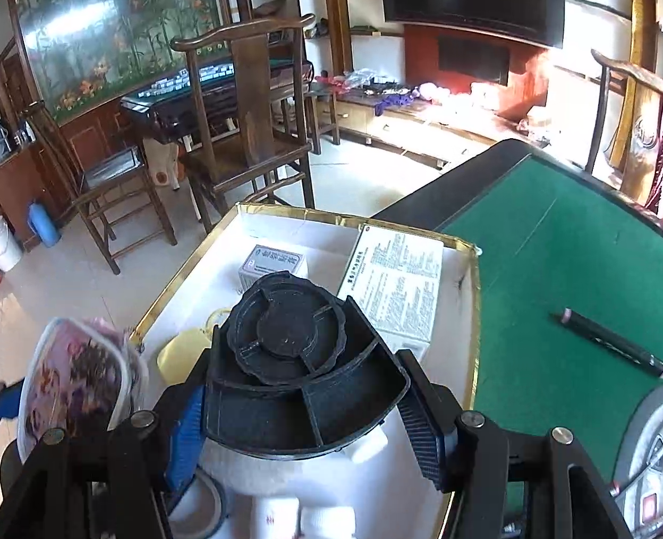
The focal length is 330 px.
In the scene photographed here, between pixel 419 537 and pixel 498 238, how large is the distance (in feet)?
1.01

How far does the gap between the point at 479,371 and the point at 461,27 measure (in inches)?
85.76

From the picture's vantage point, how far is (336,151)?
224.4 cm

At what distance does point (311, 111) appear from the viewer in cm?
205.1

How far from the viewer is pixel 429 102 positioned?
78.85 inches

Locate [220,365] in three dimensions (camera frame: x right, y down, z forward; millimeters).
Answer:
(-36, 31, 100)

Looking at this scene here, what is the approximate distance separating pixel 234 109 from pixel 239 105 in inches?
18.47

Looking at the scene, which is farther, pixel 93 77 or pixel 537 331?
pixel 93 77

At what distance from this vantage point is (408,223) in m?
0.36

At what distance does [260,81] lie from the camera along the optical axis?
896 millimetres

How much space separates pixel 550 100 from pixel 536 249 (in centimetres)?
190.8

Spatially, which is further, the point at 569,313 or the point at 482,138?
the point at 482,138

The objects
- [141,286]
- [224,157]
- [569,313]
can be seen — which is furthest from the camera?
[141,286]

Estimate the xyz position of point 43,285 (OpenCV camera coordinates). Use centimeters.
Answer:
(-178.6, 10.2, 145.8)

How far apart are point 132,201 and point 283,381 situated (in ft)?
7.73

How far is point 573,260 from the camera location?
1.009 ft

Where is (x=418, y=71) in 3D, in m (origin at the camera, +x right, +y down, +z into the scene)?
(0.668, -1.446, 2.036)

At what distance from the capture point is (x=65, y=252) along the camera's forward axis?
5.486ft

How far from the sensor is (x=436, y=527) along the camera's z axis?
12.7 centimetres

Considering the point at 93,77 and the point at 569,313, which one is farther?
the point at 93,77

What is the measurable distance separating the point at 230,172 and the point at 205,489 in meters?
1.07

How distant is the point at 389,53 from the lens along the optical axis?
210.9cm

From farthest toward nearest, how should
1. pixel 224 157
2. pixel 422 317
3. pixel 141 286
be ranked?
pixel 141 286, pixel 224 157, pixel 422 317
